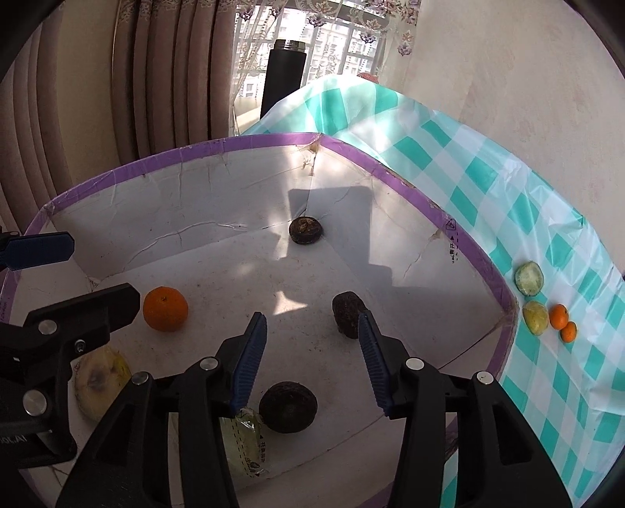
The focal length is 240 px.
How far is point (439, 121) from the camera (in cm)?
38.1
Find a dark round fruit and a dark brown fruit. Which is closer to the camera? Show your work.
Dark round fruit: at (287, 408), depth ≈ 12.9 cm
Dark brown fruit: at (348, 306), depth ≈ 20.1 cm
Compare the depths: 12.9 < 20.1
Closer: dark round fruit
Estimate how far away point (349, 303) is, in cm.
20.2
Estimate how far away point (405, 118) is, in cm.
33.4
